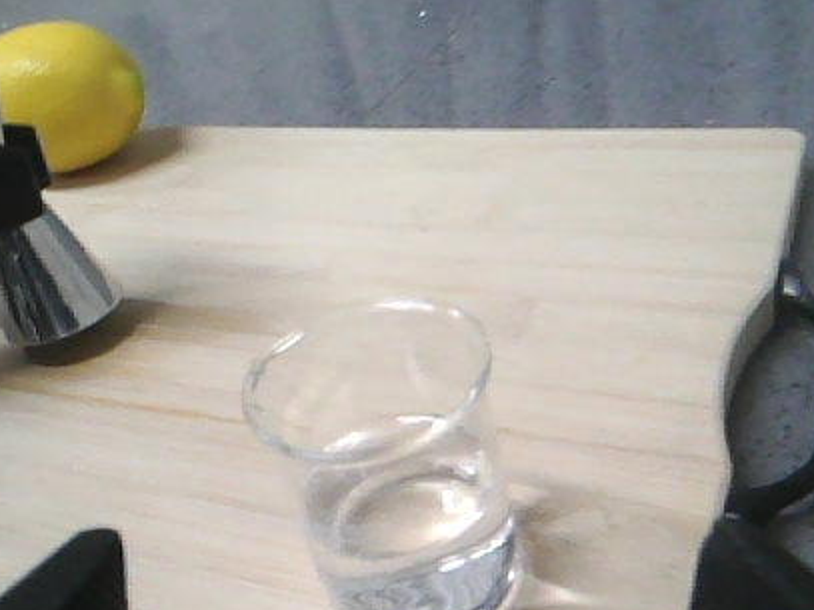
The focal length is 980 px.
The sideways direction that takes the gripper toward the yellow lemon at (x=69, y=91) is left.
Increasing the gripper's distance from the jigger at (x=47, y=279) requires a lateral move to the right.
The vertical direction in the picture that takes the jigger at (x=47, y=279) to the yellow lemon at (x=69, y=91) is up.
